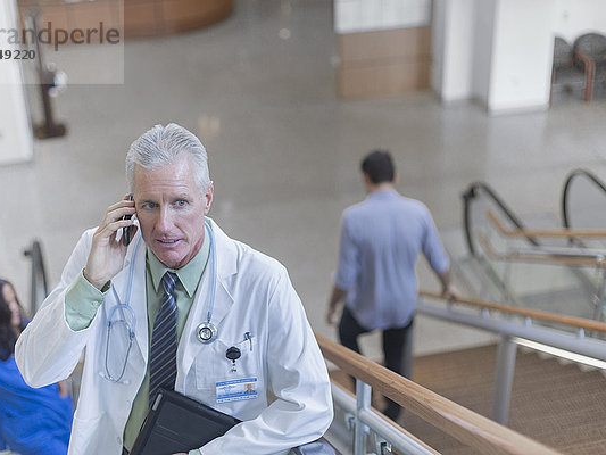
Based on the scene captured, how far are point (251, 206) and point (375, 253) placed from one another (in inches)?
155

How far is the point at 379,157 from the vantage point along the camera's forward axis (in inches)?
174

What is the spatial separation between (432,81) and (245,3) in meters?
5.94

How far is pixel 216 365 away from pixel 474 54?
929cm

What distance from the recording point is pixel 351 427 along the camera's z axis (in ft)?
8.69

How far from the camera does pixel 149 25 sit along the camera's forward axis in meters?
13.7

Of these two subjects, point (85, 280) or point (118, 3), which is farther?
point (118, 3)

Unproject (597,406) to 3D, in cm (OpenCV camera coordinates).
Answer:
(131, 80, 355)

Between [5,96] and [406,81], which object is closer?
[5,96]

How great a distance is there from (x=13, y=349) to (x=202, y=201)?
1415 millimetres

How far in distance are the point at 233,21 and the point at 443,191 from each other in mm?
7518

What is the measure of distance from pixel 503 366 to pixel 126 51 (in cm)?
1007

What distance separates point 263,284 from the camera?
2.11 meters

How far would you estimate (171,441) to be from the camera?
2156 mm

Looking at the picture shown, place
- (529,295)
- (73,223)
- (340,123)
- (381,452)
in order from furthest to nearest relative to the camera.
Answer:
(340,123), (73,223), (529,295), (381,452)

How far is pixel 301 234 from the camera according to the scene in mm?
7829

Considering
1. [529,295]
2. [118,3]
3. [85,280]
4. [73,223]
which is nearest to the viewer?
[85,280]

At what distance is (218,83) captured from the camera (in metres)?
11.5

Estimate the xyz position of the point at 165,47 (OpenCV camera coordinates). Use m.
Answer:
(-2.30, -3.01, 13.22)

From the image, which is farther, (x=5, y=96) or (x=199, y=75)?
(x=199, y=75)

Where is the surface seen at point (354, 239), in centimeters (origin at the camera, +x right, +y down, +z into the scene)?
(29, 7, 444)

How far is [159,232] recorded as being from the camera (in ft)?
6.57

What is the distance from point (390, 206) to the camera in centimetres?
438
